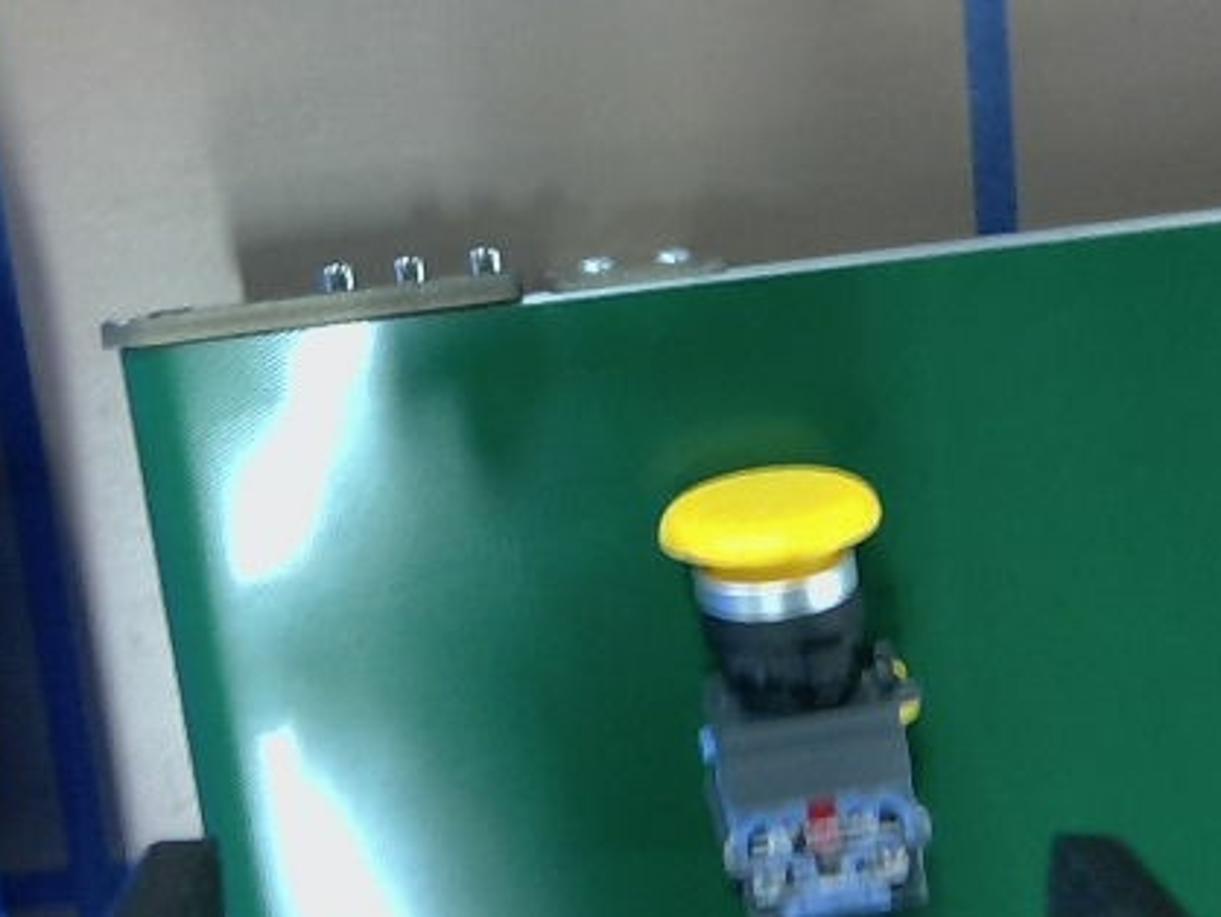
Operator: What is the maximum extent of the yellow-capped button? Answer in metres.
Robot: 0.040m or so.
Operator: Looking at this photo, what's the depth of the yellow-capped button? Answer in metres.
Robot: That's 0.251m.
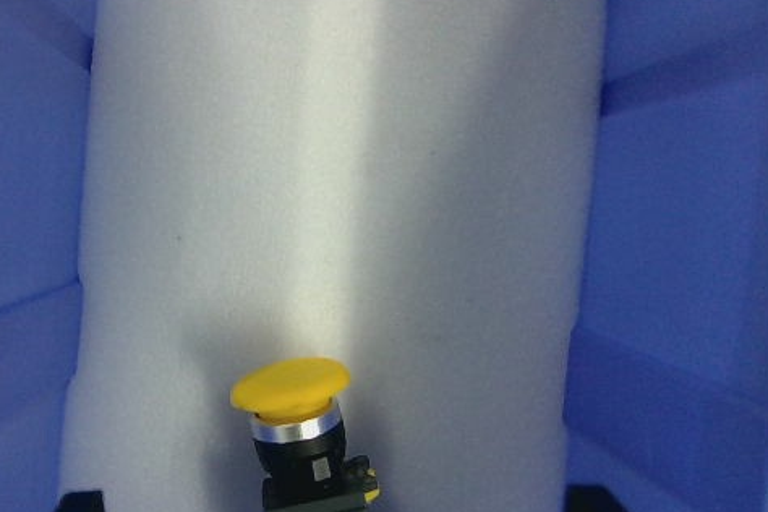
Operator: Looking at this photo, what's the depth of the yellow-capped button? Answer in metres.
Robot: That's 0.235m.
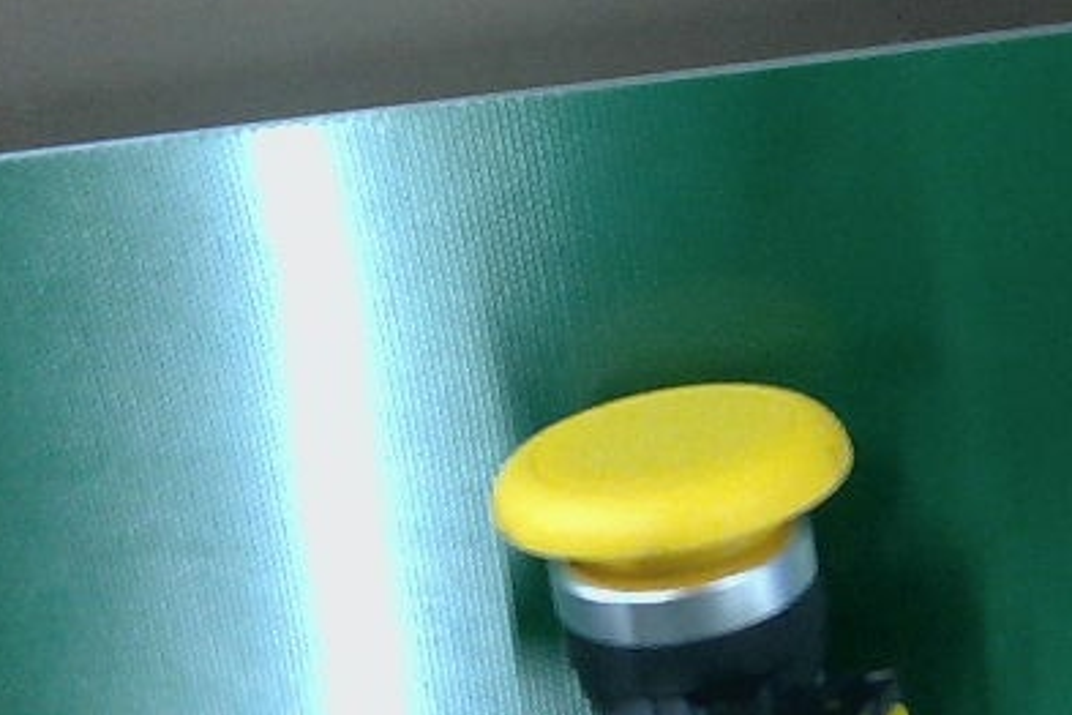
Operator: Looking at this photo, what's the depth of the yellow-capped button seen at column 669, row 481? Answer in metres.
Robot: That's 0.135m.
